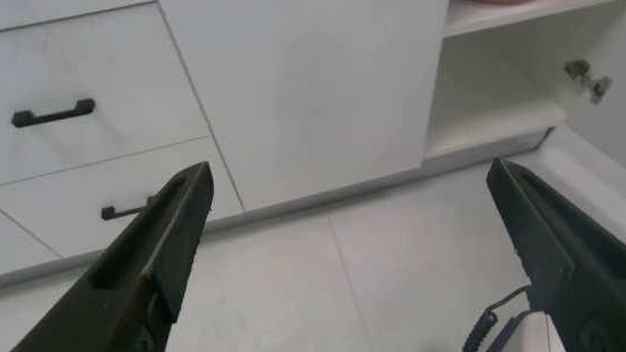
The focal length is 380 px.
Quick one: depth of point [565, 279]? about 8.5 cm
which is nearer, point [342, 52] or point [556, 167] point [342, 52]
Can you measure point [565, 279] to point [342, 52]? about 54.3 cm
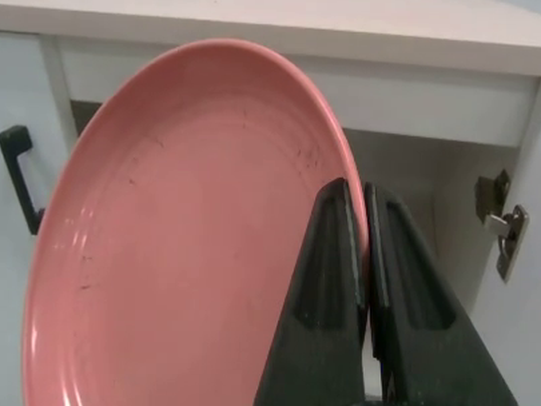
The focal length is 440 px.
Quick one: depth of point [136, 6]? about 35.9 cm
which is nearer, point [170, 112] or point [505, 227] point [170, 112]
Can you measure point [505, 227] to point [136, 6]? about 33.9 cm
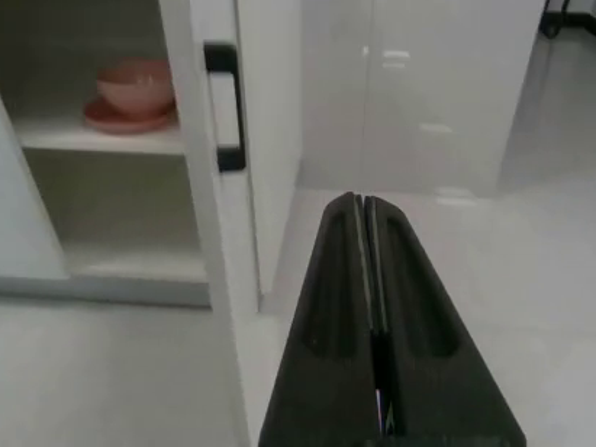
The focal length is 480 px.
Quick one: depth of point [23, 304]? about 109.4 cm
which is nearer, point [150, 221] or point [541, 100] point [150, 221]
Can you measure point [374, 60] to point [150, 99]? about 66.1 cm
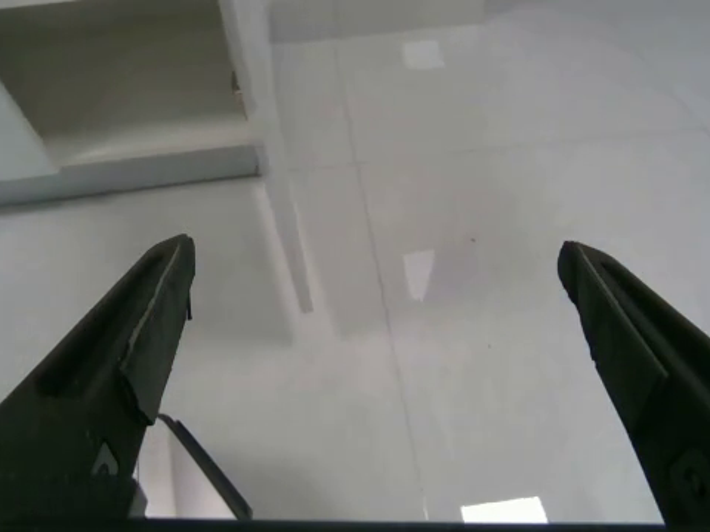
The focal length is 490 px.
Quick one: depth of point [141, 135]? about 90.3 cm
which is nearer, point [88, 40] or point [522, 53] point [88, 40]
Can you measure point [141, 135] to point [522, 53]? about 96.1 cm
